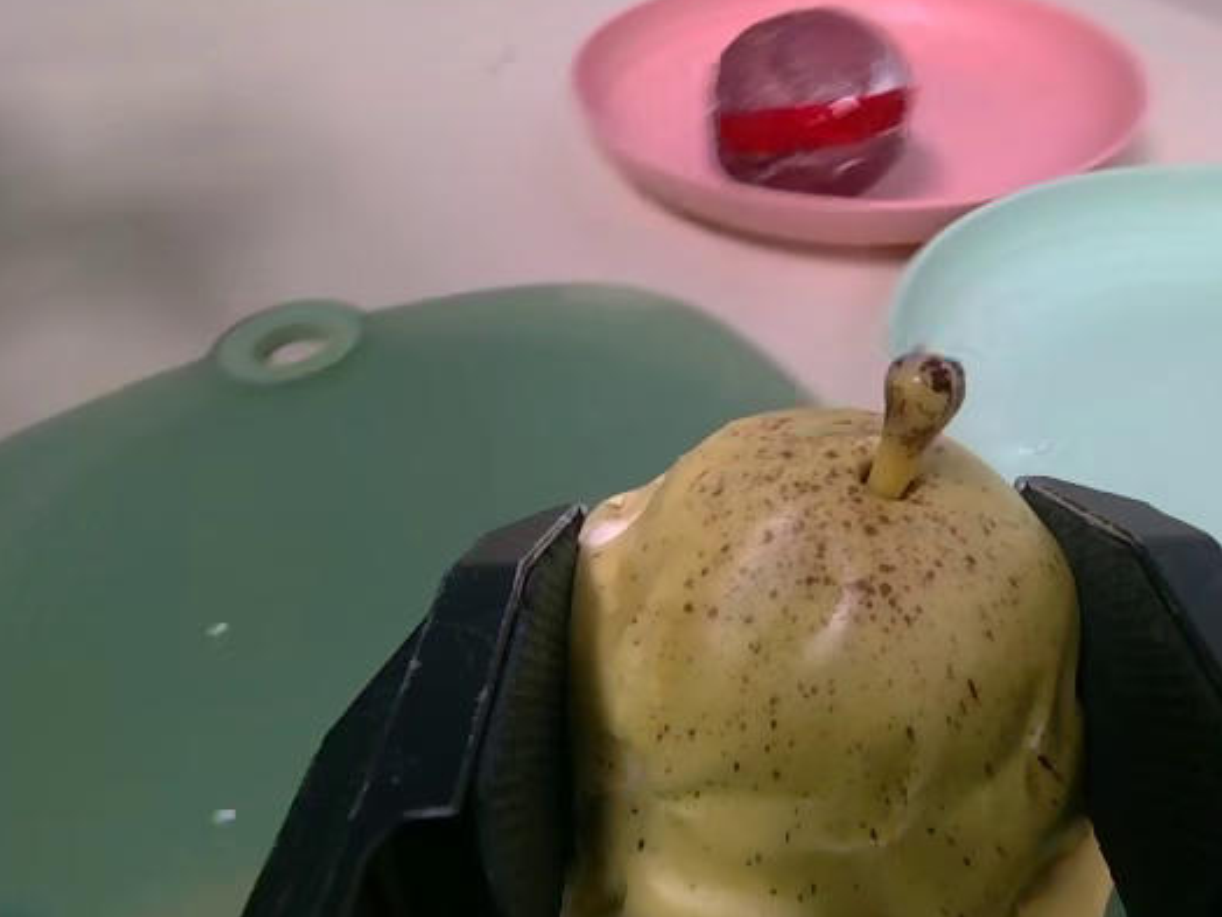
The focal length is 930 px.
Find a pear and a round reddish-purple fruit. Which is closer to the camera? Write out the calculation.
Pear: pixel (826, 724), depth ≈ 6.9 cm
Round reddish-purple fruit: pixel (810, 110), depth ≈ 26.2 cm
Comparison: 6.9 < 26.2
Answer: pear
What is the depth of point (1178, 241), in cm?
26.2
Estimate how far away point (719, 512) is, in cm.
8.0
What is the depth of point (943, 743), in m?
0.070
